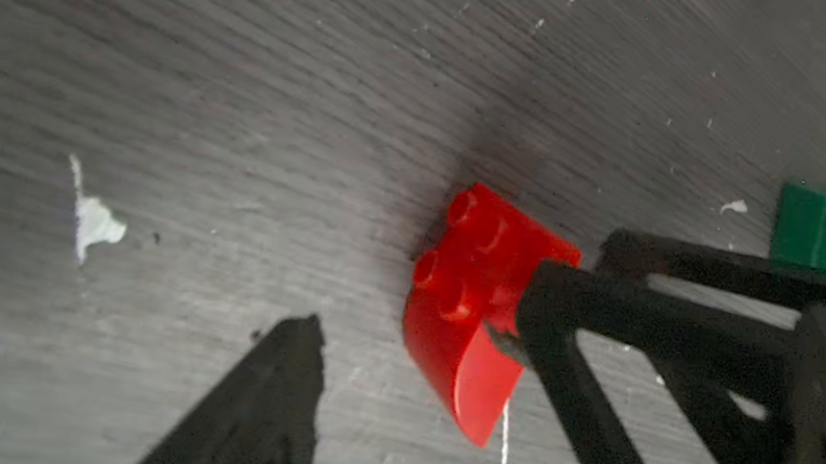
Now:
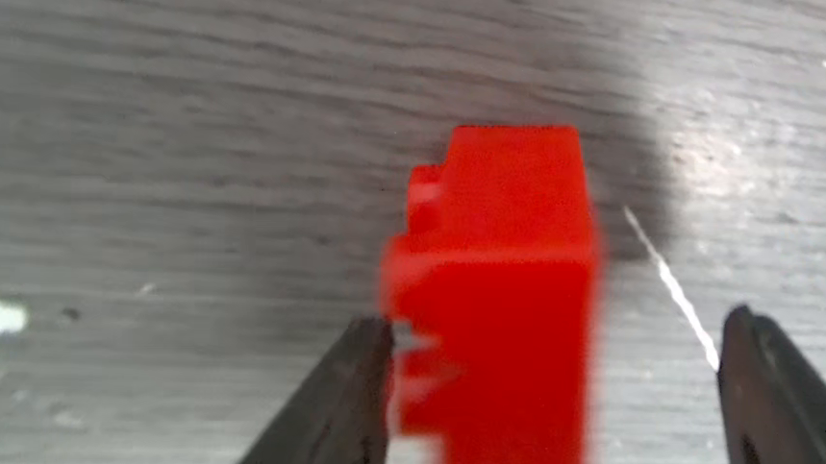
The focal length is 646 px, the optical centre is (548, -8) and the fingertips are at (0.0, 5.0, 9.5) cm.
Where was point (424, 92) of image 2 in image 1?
[418, 148]
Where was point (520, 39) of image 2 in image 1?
[474, 134]
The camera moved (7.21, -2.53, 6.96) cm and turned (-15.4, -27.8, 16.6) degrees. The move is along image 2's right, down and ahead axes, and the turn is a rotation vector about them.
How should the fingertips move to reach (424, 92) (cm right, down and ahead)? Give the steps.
In image 1: (418, 148)
Lens distortion: small
Corrected for the turn = (418, 148) rotated by (15.4, 27.8, -16.6) degrees = (760, -43)
Parallax in x = 760 − 424 = 336 px
Pixels from centre = 760 − 548 = 212 px
Depth = (focal length × move right − pixels from centre × move ahead) ÷ parallax = (646 × 7.21 − 212 × 6.96) ÷ 336 = (4657.66 − 1475.52) ÷ 336 = 3182.14 ÷ 336 = 9.5 cm
Right of the camera = (x − centre x) × depth ÷ focal length = (424 − 548) × 9.5 ÷ 646 = -1.8 cm
Down from the camera = (y − centre y) × depth ÷ focal length = (92 − (-8)) × 9.5 ÷ 646 = 1.5 cm
From the fingertips = (right, down, depth) − fingertips = (-1.8, 1.5, 9.5) − (0.0, 5.0, 9.5) = (-1.8, -3.5, 0.0) cm
Between the fingers? no
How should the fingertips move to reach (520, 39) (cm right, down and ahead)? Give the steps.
In image 1: (474, 134)
Lens distortion: small
Corrected for the turn = (474, 134) rotated by (15.4, 27.8, -16.6) degrees = (816, -71)
Parallax in x = 816 − 520 = 296 px
Pixels from centre = 816 − 548 = 268 px
Depth = (focal length × move right − pixels from centre × move ahead) ÷ parallax = (646 × 7.21 − 268 × 6.96) ÷ 296 = (4657.66 − 1865.28) ÷ 296 = 2792.38 ÷ 296 = 9.4 cm
Right of the camera = (x − centre x) × depth ÷ focal length = (520 − 548) × 9.4 ÷ 646 = -0.4 cm
Down from the camera = (y − centre y) × depth ÷ focal length = (39 − (-8)) × 9.4 ÷ 646 = 0.7 cm
From the fingertips = (right, down, depth) − fingertips = (-0.4, 0.7, 9.4) − (0.0, 5.0, 9.5) = (-0.4, -4.3, -0.1) cm
Between the fingers? no
